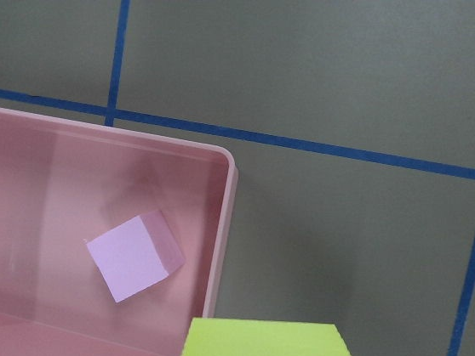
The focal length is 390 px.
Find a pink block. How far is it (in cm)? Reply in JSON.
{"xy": [136, 254], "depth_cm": 36.8}
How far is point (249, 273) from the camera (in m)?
0.416
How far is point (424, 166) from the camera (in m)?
0.385
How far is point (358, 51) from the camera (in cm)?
38.8
